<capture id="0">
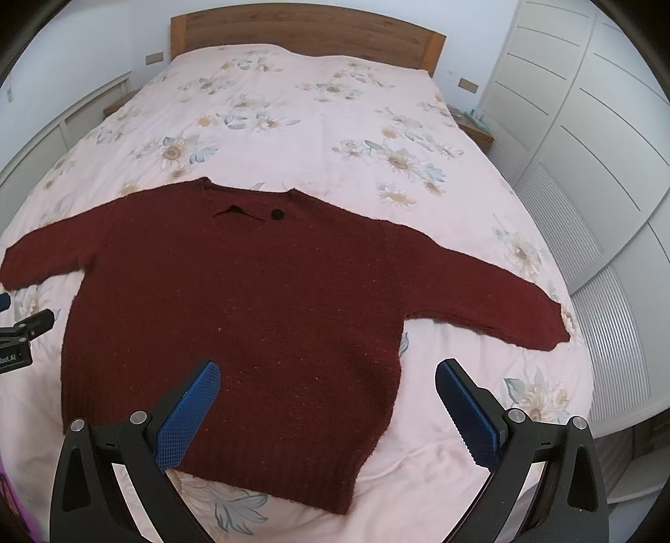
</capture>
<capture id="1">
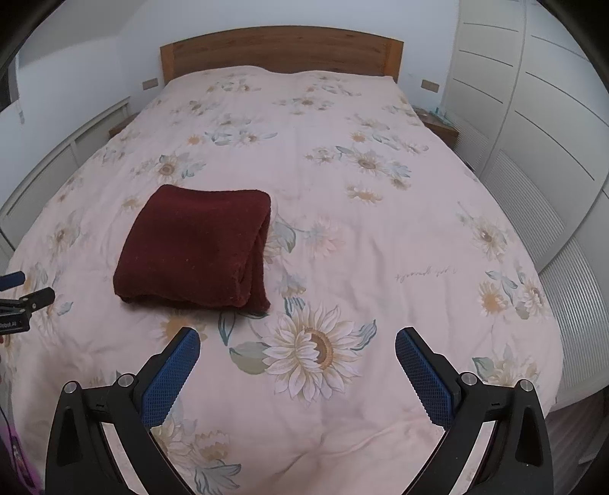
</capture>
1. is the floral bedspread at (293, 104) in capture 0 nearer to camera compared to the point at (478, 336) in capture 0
No.
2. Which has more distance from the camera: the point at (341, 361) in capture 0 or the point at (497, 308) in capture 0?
The point at (497, 308) in capture 0.
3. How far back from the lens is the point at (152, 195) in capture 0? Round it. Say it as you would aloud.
Thirty-eight centimetres.
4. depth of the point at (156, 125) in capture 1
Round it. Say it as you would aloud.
Eighty-one centimetres.
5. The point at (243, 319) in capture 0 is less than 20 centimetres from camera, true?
No.
